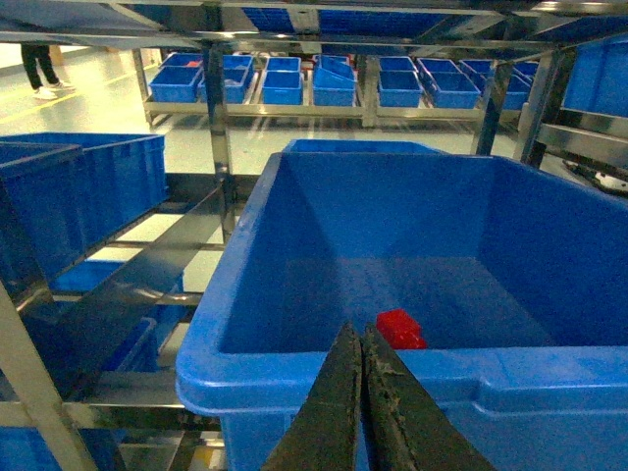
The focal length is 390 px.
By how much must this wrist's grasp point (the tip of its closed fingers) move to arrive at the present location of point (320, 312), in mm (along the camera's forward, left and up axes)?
(396, 9, -62)

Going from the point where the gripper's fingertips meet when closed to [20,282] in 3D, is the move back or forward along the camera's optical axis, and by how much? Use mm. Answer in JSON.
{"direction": "forward", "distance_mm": 213}

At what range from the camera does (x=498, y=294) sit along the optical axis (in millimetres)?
543

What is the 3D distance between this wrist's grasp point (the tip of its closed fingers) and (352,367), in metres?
0.022

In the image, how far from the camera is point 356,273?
1.953ft

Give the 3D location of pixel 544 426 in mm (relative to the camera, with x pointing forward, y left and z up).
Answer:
(160, -91, -74)

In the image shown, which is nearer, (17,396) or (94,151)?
(17,396)

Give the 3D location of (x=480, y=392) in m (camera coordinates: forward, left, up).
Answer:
(0.149, -0.061, -0.056)

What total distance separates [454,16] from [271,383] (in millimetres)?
567

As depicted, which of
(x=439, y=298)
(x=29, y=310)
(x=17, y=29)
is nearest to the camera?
(x=29, y=310)

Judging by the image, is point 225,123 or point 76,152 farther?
point 225,123

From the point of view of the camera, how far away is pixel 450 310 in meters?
0.507

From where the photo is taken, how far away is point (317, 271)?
0.596 meters

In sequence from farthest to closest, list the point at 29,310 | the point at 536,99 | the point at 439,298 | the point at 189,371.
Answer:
the point at 536,99 → the point at 439,298 → the point at 29,310 → the point at 189,371

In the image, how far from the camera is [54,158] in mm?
550

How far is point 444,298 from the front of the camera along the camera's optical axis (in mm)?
533

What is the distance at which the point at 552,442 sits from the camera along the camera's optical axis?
16.7 cm

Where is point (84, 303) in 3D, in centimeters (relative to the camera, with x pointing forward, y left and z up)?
(41.2, 24.7, -6.2)

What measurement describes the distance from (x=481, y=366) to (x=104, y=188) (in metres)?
0.762

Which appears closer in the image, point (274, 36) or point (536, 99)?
point (274, 36)

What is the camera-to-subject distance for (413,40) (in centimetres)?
73.9

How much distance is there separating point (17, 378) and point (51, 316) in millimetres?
58

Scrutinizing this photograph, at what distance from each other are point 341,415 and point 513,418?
12.0 cm

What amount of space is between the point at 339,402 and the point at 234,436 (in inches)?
4.58

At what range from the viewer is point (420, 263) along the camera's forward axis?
62.9 centimetres

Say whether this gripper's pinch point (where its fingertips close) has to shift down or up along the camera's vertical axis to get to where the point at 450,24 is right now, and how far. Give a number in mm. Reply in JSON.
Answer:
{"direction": "up", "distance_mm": 351}

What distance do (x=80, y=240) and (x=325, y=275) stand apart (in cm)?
41.6
